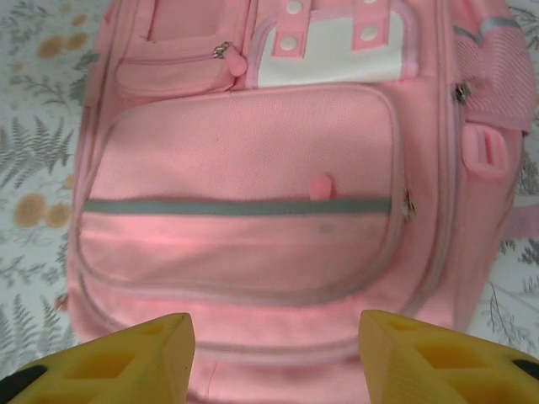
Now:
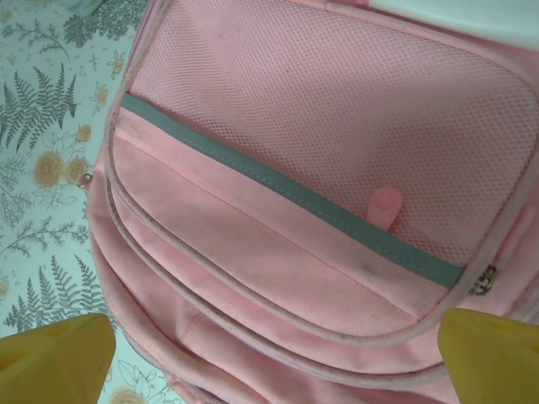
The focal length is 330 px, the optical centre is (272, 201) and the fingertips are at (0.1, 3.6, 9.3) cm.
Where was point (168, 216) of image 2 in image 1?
[145, 275]
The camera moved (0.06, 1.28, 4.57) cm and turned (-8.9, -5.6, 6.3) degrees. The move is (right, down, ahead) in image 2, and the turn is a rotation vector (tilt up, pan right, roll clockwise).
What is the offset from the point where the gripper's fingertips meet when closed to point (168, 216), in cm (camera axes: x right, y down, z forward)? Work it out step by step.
Same point in image 1: (145, 275)
Lens distortion: small
Without the rotation = (145, 275) rotated by (8.9, 5.6, -6.3) degrees = (189, 232)
Shift in x = 189 − 168 = 21 px
Pixels from centre = 189 − 272 = -83 px
Depth = (focal length × move right − pixels from centre × move ahead) ÷ shift = (330 × 0.06 − (-83) × 4.57) ÷ 21 = (19.8 − (-379.31)) ÷ 21 = 399.11 ÷ 21 = 19.0 cm
Right of the camera = (x − centre x) × depth ÷ focal length = (168 − 272) × 19.0 ÷ 330 = -6.0 cm
Down from the camera = (y − centre y) × depth ÷ focal length = (216 − 201) × 19.0 ÷ 330 = 0.9 cm
Offset = (right, down, depth) − fingertips = (-6.0, 0.9, 19.0) − (0.1, 3.6, 9.3) = (-6.1, -2.7, 9.7) cm
Between the fingers? no
